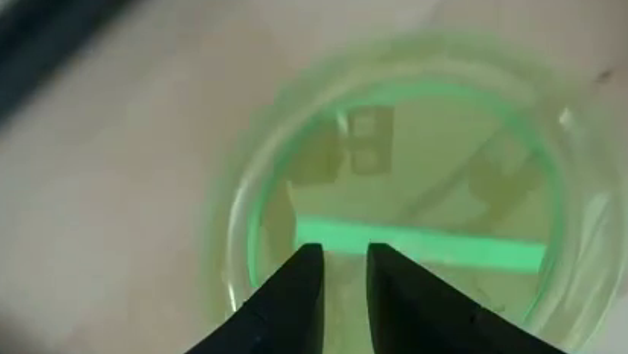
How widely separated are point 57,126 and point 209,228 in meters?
0.06

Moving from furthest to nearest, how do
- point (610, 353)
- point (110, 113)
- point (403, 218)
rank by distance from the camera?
point (610, 353) → point (403, 218) → point (110, 113)

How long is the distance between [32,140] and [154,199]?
0.04m

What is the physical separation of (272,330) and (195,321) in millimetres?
129

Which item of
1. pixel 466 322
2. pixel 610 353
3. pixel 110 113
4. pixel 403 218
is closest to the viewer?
pixel 466 322

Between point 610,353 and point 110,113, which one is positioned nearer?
point 110,113

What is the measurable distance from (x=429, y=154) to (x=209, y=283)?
94mm

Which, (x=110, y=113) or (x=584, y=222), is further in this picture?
(x=584, y=222)

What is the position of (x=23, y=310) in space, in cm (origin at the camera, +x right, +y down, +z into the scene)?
(-10.5, 4.9, 17.4)

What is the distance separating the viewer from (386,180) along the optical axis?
18.1cm

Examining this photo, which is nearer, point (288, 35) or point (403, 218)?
point (288, 35)

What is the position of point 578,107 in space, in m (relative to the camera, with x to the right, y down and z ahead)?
(0.098, -0.026, 0.184)

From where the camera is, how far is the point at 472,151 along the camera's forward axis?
183 millimetres

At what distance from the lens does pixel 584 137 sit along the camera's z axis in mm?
188

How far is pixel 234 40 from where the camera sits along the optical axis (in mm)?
162

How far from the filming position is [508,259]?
0.20m

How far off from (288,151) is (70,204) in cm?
7.7

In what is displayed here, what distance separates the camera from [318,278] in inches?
3.39

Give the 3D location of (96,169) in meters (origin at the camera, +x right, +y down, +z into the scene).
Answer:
(-0.074, -0.003, 0.166)

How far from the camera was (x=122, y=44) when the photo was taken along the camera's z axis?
6.21 inches

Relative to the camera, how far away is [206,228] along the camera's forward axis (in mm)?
176

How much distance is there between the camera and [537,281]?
7.90 inches

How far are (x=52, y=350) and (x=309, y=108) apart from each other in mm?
131
